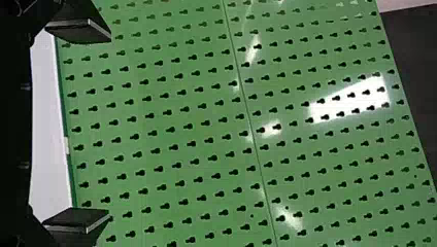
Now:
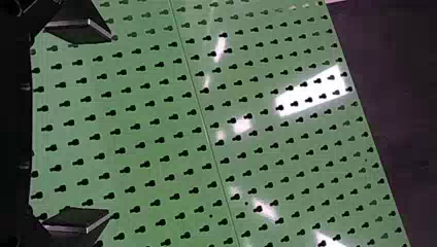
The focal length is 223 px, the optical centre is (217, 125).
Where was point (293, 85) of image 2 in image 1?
[340, 96]
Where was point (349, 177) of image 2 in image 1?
[395, 192]
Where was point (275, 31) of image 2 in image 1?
[325, 41]
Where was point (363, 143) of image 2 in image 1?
[413, 158]
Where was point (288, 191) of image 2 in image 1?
[329, 200]
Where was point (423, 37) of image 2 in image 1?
out of view
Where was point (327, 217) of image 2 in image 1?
[369, 230]
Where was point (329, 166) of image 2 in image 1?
[373, 179]
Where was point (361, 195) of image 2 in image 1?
[408, 213]
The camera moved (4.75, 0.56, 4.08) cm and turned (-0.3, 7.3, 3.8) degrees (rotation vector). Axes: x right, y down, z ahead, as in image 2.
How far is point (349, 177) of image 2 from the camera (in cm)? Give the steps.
In image 1: (395, 192)
Lens distortion: small
Without the rotation = (395, 192) rotated by (0.3, -7.3, -3.8) degrees = (356, 175)
Disparity in x = 356 - 349 = 7 px, too small to triangulate
Estimated depth ≈ 62.4 cm
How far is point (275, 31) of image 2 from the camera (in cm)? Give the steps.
In image 1: (325, 41)
Lens distortion: small
Without the rotation = (325, 41) rotated by (0.3, -7.3, -3.8) degrees = (287, 38)
Disparity in x = 287 - 275 = 12 px
Pixels from centre = 287 - 217 = 70 px
Depth = (focal length · move right - pixels from centre · move ahead) / disparity = (223 · 4.75 - 70 · 4.08) / 12 = (1059.25 - 285.6) / 12 = 773.65 / 12 = 64.5 cm
